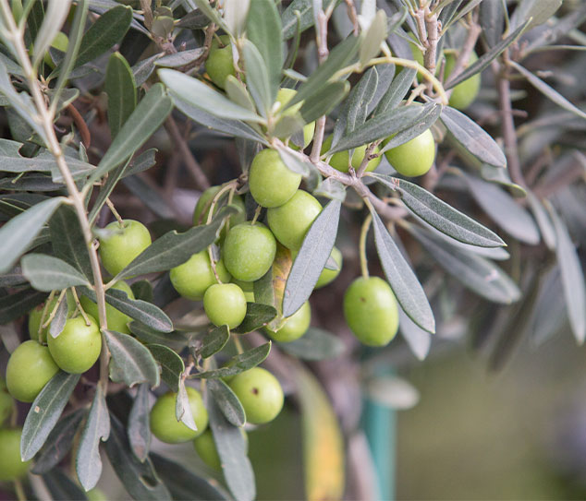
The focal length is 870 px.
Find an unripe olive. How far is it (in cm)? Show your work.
Position in the image: (371, 311)
Edges: (361, 277), (381, 345)
Size in the image = sqrt((381 - 361)^2 + (345 - 277)^2) = 71 px
Actual size: about 2.3 cm
Depth = focal length * actual size / size in the image = 870 * 2.3 / 71 = 28.2 cm
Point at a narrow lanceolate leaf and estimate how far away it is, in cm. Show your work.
Position in the image: (441, 214)
Edges: (372, 173), (498, 246)
Size in the image = sqrt((498 - 372)^2 + (246 - 173)^2) = 146 px
Actual size: about 4.2 cm
Depth = focal length * actual size / size in the image = 870 * 4.2 / 146 = 25.0 cm
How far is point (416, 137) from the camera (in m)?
0.248
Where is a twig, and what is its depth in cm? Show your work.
Position in the image: (508, 123)
Edges: (505, 50), (517, 184)
Size in the image = sqrt((517 - 505)^2 + (184 - 50)^2) = 135 px
Actual size: about 5.0 cm
Depth = focal length * actual size / size in the image = 870 * 5.0 / 135 = 32.2 cm
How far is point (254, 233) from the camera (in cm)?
24.4
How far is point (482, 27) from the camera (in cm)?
29.1
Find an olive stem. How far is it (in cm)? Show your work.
Position in the image: (363, 245)
Edges: (362, 277), (369, 213)
Size in the image = sqrt((369 - 362)^2 + (277 - 213)^2) = 64 px
Actual size: about 2.2 cm
Depth = focal length * actual size / size in the image = 870 * 2.2 / 64 = 29.9 cm
